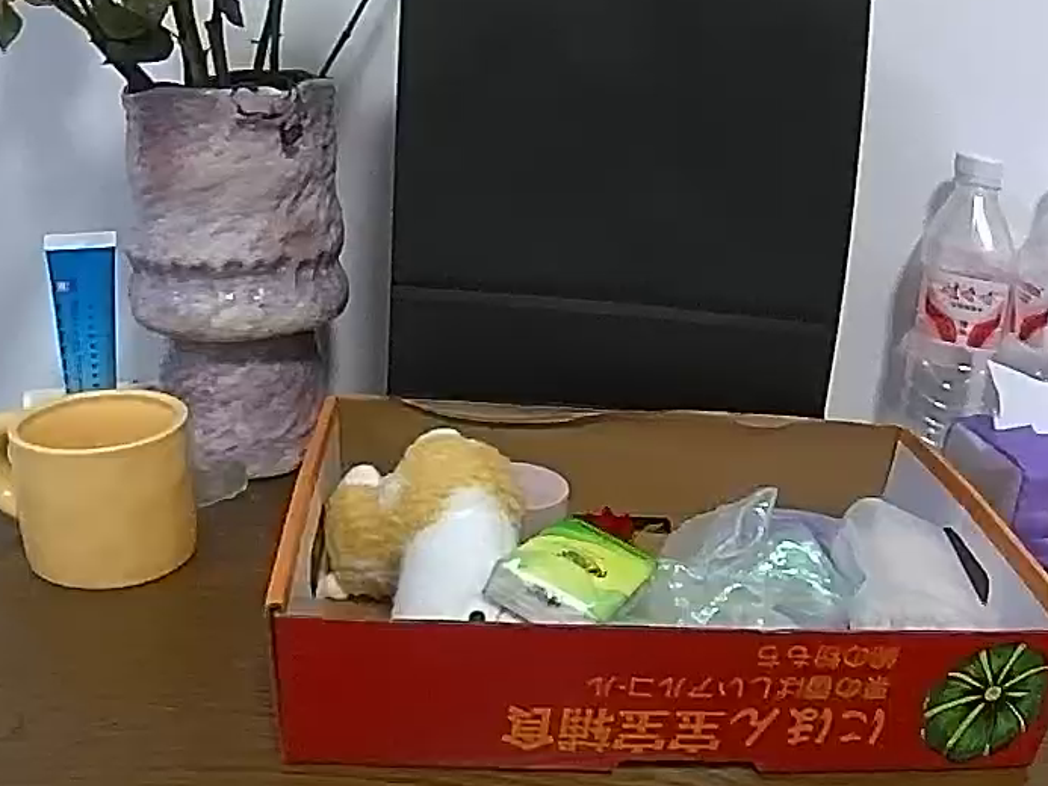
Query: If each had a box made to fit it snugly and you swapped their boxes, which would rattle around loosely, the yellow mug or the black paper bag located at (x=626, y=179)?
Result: The yellow mug
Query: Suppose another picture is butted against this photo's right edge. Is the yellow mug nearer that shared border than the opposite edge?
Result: No
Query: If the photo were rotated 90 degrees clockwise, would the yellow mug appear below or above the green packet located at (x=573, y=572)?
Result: Above
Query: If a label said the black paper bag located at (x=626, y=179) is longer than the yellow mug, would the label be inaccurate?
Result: No
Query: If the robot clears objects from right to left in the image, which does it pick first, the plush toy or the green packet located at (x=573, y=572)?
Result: The green packet
